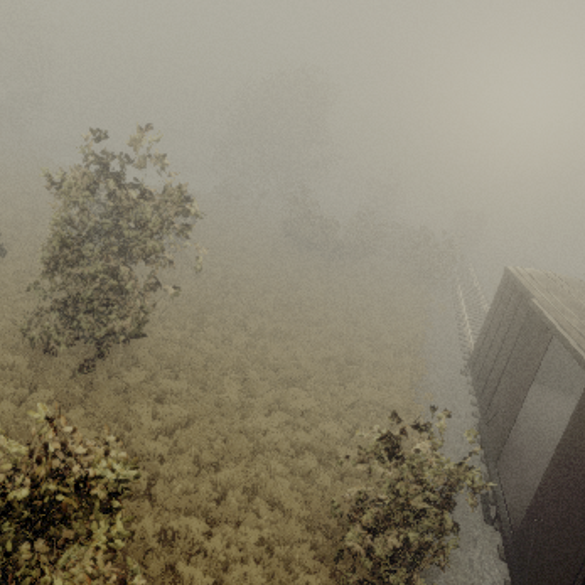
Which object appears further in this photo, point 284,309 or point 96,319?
point 284,309

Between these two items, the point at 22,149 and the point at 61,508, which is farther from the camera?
the point at 22,149

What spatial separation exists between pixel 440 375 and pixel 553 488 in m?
13.1

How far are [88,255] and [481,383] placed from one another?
39.7 ft

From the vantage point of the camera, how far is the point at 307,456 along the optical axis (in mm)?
13847

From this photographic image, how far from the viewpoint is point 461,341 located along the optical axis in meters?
27.8

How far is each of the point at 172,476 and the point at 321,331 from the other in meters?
13.6

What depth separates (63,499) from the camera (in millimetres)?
6276

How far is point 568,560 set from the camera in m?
8.22

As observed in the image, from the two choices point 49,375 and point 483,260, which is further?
point 483,260

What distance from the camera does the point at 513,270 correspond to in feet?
61.9

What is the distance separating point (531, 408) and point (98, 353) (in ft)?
42.1

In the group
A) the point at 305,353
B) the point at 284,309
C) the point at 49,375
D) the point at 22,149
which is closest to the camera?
the point at 49,375

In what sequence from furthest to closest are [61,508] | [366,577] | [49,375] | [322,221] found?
[322,221] > [49,375] > [366,577] > [61,508]

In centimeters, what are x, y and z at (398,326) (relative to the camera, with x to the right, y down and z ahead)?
(526, 170, 2935)

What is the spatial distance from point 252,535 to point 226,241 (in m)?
27.6

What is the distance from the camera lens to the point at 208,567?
9663 millimetres

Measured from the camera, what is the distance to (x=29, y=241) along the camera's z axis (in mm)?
23460

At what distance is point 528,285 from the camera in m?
16.3
